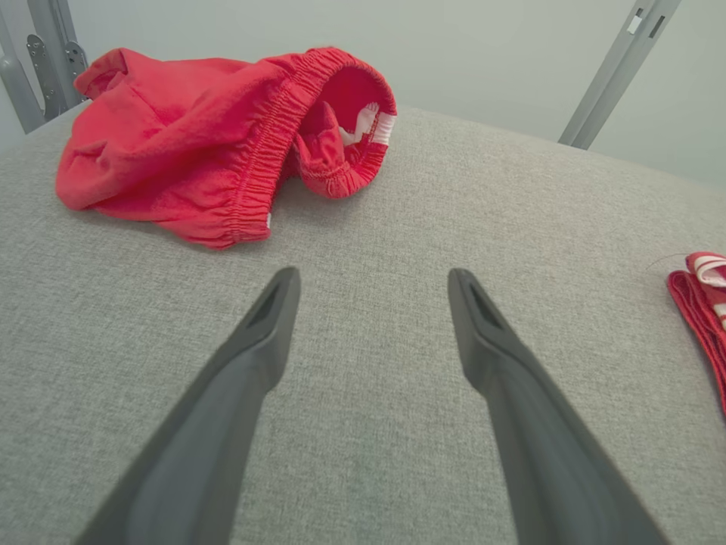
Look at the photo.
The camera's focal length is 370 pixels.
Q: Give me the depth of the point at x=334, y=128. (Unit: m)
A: Estimated at 0.197 m.
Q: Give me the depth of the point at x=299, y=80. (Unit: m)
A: Estimated at 0.197 m.
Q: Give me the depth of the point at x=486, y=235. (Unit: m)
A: Estimated at 0.247 m.
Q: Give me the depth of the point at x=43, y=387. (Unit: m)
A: Estimated at 0.143 m.
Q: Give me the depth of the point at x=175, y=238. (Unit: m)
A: Estimated at 0.201 m.
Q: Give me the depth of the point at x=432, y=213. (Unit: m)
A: Estimated at 0.253 m.
